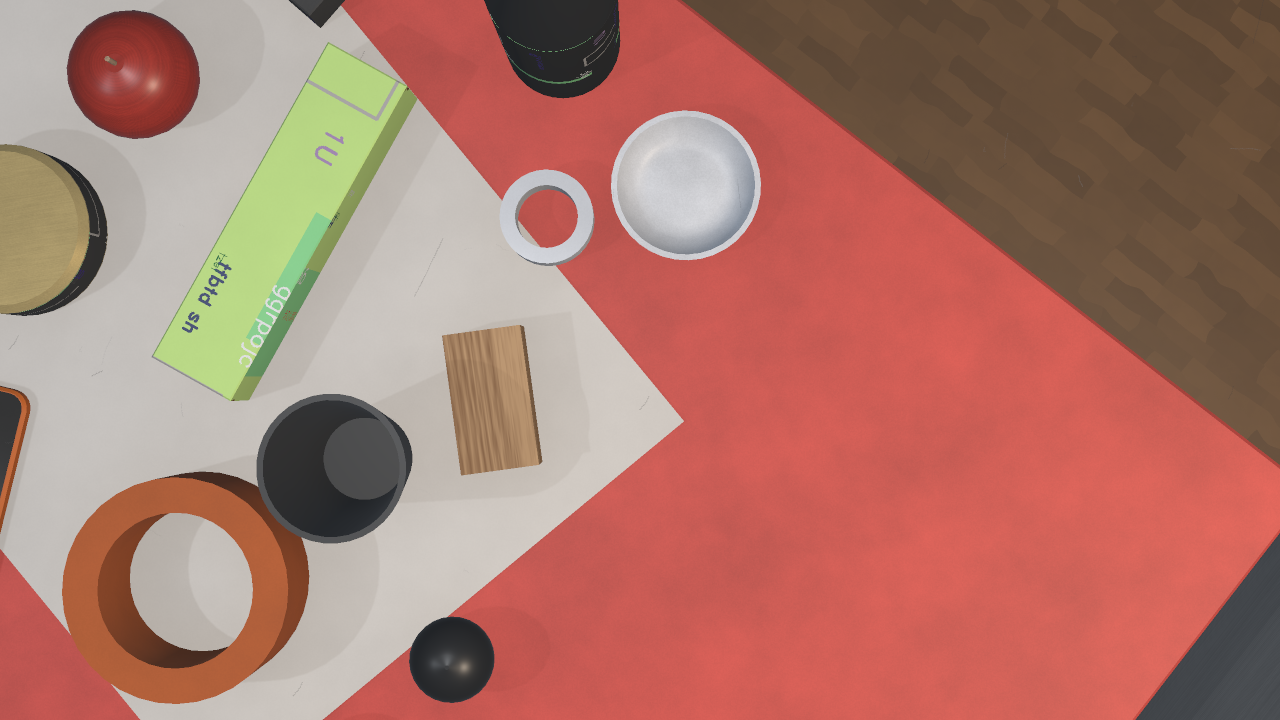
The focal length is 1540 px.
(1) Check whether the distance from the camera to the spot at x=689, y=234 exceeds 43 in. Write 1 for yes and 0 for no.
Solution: 0
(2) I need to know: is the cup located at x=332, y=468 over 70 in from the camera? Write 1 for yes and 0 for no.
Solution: 0
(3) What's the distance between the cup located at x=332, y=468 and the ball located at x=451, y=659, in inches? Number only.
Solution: 4.7
